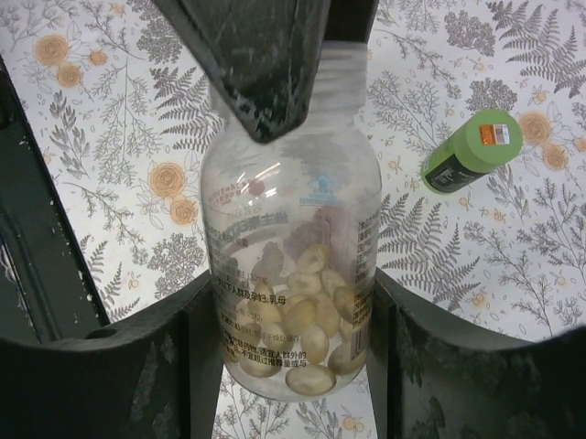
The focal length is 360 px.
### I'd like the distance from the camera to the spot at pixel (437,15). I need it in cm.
44.0 centimetres, roughly.

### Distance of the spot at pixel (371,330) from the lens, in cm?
Roughly 11.6 centimetres from the viewpoint.

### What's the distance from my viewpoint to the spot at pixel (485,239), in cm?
Depth: 39.4 centimetres.

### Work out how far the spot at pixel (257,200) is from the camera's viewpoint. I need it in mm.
About 84 millimetres from the camera.

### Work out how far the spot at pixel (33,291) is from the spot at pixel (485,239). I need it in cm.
roughly 48.8 centimetres

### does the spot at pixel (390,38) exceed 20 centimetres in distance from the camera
Yes

